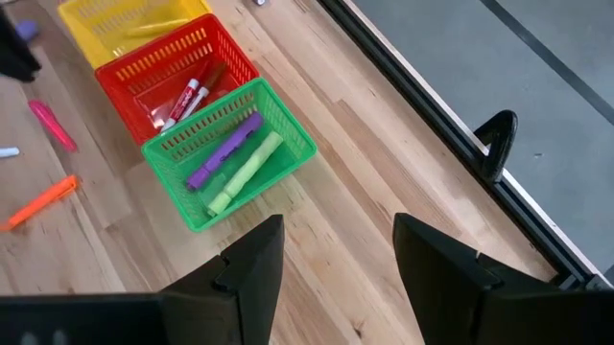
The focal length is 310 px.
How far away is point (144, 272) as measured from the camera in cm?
33.7

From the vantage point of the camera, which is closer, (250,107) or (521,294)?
(521,294)

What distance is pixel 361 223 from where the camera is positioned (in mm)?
365

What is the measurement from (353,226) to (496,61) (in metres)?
1.533

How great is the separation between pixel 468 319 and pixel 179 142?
0.342 meters

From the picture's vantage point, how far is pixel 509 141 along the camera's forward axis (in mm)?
355

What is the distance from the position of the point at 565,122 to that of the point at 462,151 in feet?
4.679

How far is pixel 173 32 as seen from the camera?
1.192 ft

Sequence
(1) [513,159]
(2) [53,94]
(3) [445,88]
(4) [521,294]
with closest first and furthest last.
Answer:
(4) [521,294] → (2) [53,94] → (1) [513,159] → (3) [445,88]

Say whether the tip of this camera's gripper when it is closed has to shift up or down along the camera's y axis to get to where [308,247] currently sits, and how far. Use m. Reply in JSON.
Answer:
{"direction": "down", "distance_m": 0.067}

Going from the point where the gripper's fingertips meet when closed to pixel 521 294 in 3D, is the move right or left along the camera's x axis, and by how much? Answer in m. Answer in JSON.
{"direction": "right", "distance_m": 0.025}

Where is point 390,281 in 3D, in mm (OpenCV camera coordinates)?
(88, 122, 347)

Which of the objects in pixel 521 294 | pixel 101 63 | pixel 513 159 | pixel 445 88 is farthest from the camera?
pixel 445 88

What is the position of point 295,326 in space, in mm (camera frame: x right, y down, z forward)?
(-18, 164, 328)

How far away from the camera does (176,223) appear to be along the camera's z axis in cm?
35.5

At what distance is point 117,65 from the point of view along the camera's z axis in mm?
351

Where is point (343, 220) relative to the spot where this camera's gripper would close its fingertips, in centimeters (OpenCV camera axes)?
(2.7, 3.9, 25.6)

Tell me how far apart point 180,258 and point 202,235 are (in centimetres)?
3.3

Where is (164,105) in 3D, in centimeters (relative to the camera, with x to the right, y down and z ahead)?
(-18.8, -8.5, 39.4)

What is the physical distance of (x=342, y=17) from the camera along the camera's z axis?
1.451 feet

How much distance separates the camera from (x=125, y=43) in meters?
0.420

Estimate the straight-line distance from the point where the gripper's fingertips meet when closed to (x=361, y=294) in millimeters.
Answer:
263

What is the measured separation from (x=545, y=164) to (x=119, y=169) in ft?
5.169

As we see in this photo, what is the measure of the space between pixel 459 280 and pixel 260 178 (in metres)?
0.318

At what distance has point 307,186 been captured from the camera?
14.79 inches

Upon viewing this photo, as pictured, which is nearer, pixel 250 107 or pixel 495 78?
pixel 250 107

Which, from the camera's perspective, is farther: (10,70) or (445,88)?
(445,88)
